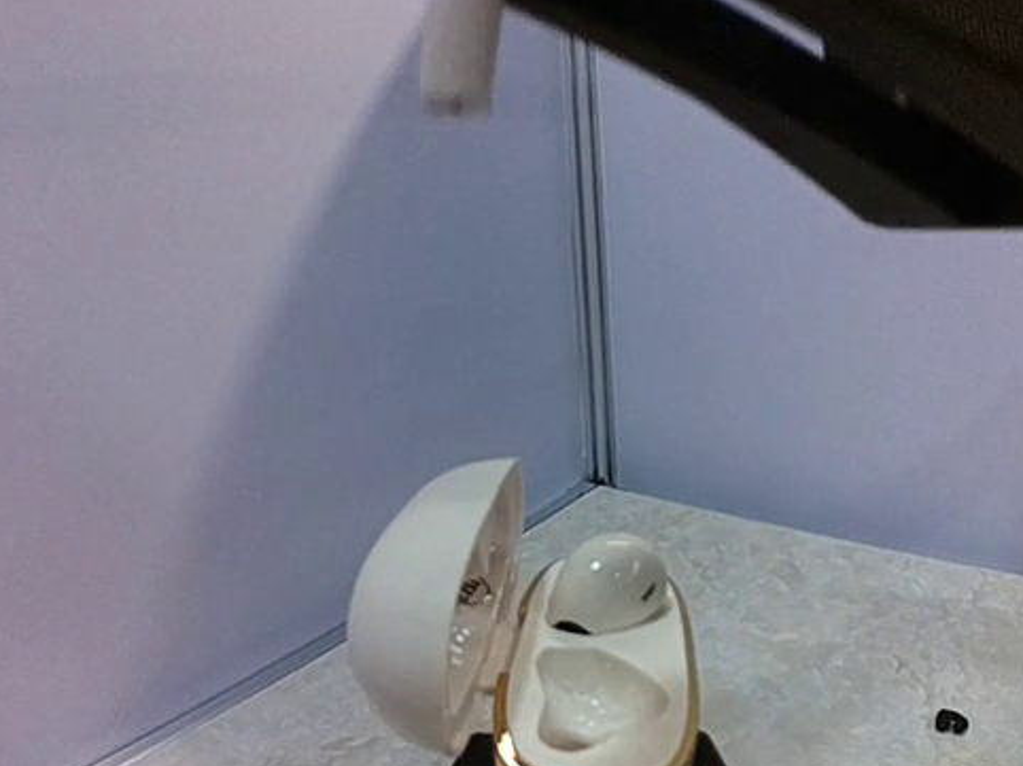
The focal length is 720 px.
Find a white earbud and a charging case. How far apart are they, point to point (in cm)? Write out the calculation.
White earbud: at (612, 582), depth ~ 9.3 cm
Charging case: at (593, 716), depth ~ 7.3 cm
Offset across the image ~ 1.0 cm
Depth offset = 9.3 - 7.3 = 2.0 cm
Straight-line distance = sqrt(offset across the image**2 + depth offset**2) = sqrt(1.0**2 + 2.0**2) = 2.2 cm
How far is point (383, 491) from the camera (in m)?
0.708
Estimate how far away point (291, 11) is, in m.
0.539
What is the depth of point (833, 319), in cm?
77.6
